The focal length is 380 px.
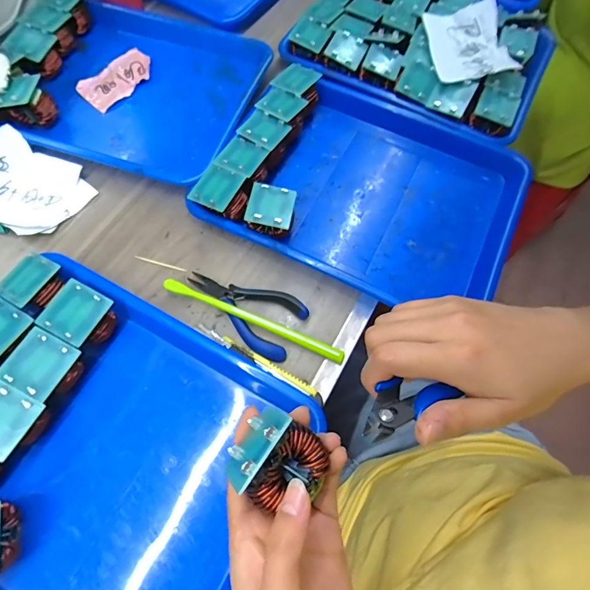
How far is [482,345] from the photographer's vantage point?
0.192m

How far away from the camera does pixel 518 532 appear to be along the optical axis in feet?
0.800

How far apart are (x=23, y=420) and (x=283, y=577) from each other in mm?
253

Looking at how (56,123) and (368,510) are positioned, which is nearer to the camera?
(368,510)

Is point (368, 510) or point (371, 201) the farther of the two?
point (371, 201)

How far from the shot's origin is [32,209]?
0.430 meters

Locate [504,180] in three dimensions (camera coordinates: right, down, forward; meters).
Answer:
(0.252, -0.137, 0.441)

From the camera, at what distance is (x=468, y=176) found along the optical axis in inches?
17.81

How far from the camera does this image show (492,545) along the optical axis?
9.84 inches

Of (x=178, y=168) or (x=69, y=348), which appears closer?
(x=69, y=348)

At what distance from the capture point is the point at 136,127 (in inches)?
19.06

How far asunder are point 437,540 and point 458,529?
0.018 metres

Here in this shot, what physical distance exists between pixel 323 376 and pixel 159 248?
0.733ft

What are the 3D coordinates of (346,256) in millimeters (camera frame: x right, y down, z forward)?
(57, -42, 407)

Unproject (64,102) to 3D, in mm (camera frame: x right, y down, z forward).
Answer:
(-297, -250, 495)

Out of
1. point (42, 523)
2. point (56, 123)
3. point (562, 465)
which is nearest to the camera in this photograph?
point (42, 523)

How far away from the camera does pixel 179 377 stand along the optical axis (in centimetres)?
36.5

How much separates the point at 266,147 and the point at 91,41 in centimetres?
35.8

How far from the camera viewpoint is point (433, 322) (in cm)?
20.9

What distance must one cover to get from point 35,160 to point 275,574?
0.482m

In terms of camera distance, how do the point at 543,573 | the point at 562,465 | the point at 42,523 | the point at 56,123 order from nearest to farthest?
the point at 543,573 < the point at 42,523 < the point at 562,465 < the point at 56,123

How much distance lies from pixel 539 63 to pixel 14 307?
2.397ft

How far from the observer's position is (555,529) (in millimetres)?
229
